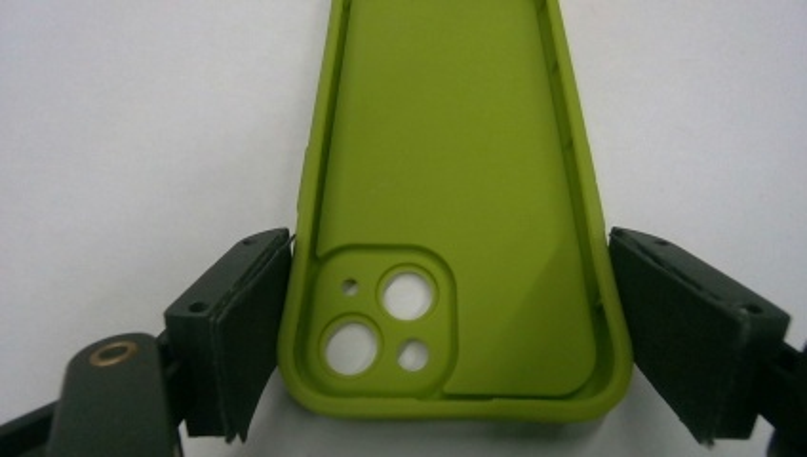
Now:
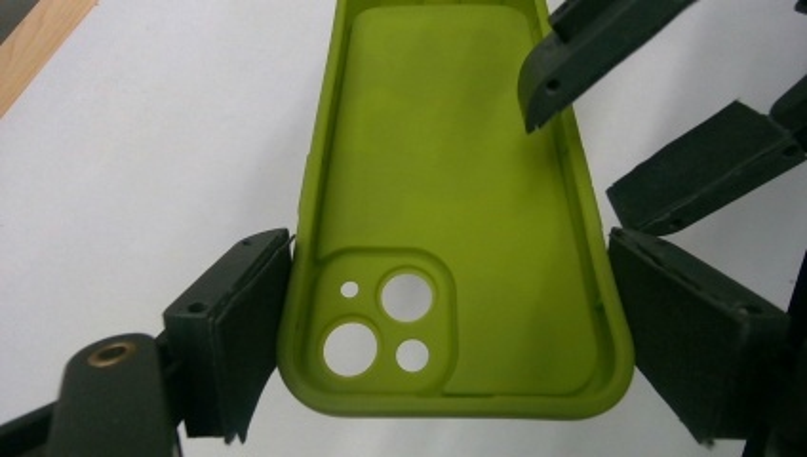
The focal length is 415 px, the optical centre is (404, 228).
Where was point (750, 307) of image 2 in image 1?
on the gripper
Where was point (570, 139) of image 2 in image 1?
moved
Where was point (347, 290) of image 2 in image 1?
moved
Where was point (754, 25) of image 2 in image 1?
out of view
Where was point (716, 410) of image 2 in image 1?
on the gripper
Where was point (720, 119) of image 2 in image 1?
moved
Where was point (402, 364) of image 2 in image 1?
moved
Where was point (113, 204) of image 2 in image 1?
out of view
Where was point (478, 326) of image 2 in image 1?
moved
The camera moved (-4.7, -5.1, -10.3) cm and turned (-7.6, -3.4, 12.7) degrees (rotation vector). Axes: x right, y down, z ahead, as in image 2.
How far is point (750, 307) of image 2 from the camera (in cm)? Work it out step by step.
In image 1: it moves with the camera, so can't triangulate
Estimated depth ≈ 5.9 cm
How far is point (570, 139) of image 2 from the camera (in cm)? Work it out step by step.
In image 1: it moved, so can't triangulate
Estimated depth ≈ 10.3 cm
